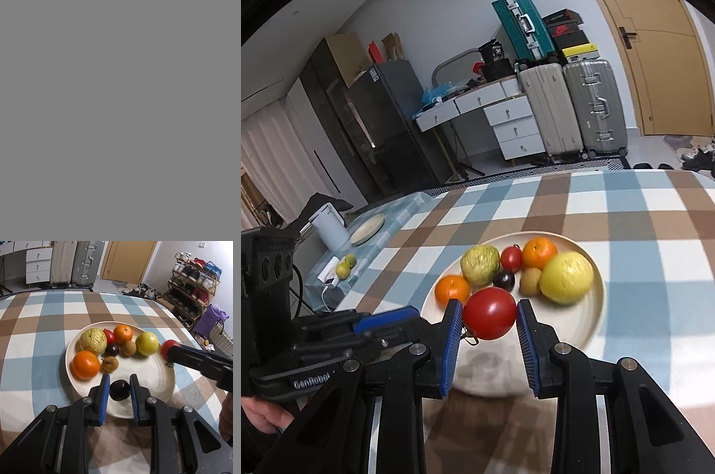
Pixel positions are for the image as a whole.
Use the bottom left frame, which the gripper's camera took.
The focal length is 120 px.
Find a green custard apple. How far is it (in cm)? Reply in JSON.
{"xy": [93, 340], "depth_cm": 24.3}
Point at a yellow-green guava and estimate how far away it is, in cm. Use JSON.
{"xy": [147, 344], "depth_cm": 29.4}
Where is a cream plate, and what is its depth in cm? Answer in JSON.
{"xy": [152, 378], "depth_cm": 28.4}
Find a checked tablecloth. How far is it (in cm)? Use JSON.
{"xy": [25, 349], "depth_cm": 23.0}
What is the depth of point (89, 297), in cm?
48.3
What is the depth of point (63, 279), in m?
1.671
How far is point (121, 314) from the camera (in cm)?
45.8
